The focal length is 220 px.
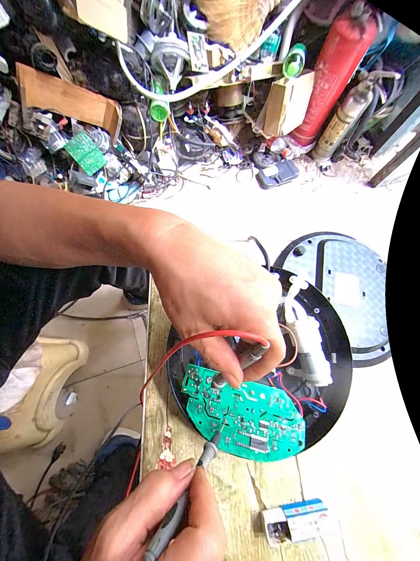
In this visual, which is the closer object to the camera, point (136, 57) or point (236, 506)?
point (236, 506)

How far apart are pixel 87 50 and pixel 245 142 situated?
67.1 cm

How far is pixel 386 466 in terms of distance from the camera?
0.301 m

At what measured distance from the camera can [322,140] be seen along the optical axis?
0.977 m

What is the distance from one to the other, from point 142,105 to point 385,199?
3.797 ft

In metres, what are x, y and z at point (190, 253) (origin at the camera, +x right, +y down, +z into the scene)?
(-0.014, -0.019, 0.146)

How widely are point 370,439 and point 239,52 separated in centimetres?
113.1

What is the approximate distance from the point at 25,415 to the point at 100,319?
0.313 metres

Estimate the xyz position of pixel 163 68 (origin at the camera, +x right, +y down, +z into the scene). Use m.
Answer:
(-0.169, -0.754, 0.742)

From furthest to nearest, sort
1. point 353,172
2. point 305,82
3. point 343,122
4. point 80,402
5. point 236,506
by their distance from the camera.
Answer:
point 353,172 → point 343,122 → point 305,82 → point 80,402 → point 236,506

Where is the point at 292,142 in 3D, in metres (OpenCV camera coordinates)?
(0.387, -0.657, 1.015)

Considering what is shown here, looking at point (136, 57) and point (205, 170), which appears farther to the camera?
point (205, 170)

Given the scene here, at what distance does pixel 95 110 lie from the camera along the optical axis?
2.580 ft

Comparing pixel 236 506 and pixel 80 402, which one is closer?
pixel 236 506

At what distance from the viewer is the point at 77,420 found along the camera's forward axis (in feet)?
2.167

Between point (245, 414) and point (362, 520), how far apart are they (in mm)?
199

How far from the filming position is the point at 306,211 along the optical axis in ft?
3.465

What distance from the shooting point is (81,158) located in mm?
788

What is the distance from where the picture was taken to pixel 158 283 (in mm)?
154

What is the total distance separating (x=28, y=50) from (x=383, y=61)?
48.34 inches

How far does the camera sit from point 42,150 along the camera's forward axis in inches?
31.18

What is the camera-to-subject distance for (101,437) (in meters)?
0.652

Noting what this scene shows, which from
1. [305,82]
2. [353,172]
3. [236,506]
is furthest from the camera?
[353,172]
